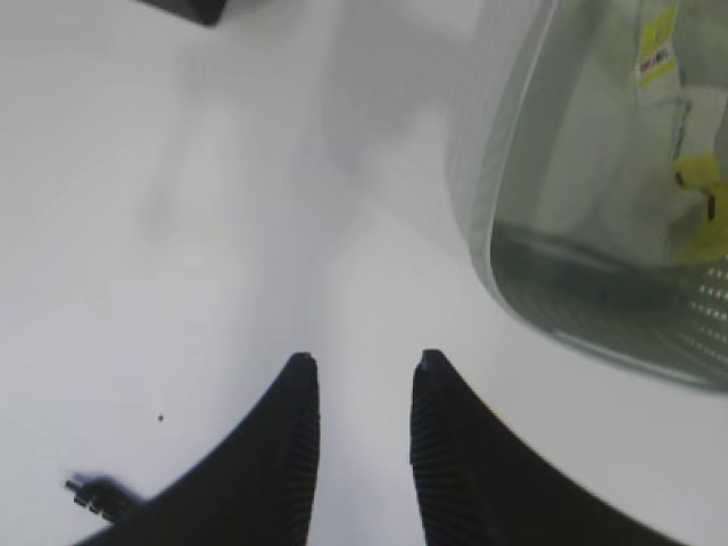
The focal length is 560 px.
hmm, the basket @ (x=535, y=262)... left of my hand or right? right
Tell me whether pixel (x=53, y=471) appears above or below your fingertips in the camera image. below
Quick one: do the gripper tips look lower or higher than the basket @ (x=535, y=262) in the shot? lower
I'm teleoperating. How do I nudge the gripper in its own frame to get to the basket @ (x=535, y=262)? right: 9.8 cm, down: 5.8 cm, forward: 17.3 cm
